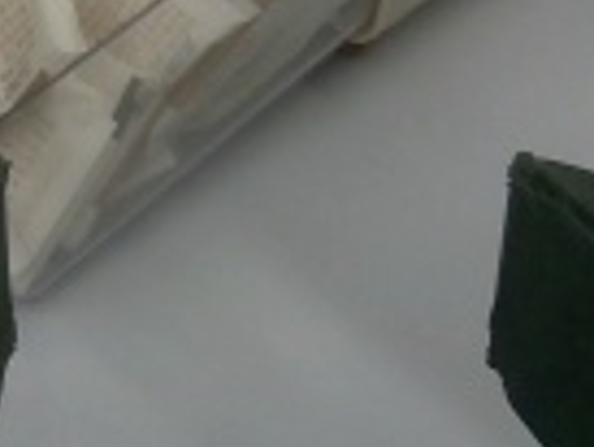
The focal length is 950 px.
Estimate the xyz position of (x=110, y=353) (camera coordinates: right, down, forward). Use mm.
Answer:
(-39, 27, 197)

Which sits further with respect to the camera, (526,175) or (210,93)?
(210,93)

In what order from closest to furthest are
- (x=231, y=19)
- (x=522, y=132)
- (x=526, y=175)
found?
(x=526, y=175), (x=231, y=19), (x=522, y=132)

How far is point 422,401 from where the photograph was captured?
201mm

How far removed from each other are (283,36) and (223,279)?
0.06 meters

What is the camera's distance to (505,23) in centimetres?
27.6

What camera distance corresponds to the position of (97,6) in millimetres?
194

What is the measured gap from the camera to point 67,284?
205 mm

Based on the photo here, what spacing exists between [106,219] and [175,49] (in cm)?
4.0

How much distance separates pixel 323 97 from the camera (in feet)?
0.82

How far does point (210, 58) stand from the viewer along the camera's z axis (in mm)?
191

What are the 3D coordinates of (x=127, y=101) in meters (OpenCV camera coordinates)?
(-0.034, -0.024, 0.184)

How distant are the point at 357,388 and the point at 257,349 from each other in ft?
0.07

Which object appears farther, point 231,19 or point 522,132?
point 522,132

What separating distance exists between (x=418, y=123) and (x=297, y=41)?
0.157 feet

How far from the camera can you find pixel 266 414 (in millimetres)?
194

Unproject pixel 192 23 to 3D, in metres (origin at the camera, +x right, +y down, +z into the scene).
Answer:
(-0.021, -0.041, 0.189)

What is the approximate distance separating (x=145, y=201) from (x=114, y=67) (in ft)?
0.12

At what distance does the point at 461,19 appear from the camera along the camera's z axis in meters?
0.28

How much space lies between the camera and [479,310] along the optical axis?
21.7cm

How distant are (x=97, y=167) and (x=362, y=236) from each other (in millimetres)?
68

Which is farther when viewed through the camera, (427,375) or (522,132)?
(522,132)

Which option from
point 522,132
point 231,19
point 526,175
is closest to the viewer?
point 526,175
